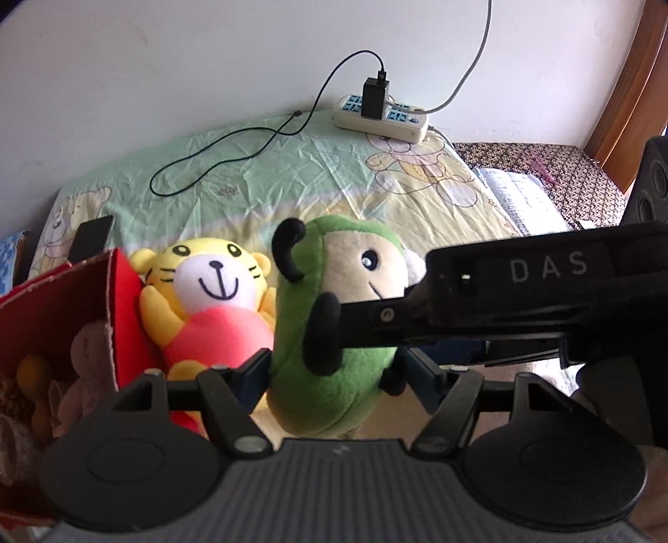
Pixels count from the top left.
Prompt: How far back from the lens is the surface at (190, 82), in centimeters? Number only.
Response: 40.4

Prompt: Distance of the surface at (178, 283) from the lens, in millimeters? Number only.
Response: 216

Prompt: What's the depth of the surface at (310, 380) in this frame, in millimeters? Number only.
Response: 122

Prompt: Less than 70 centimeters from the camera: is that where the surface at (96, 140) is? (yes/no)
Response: yes

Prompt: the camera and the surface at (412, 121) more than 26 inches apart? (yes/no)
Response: no

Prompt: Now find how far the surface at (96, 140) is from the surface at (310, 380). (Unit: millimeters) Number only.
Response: 599

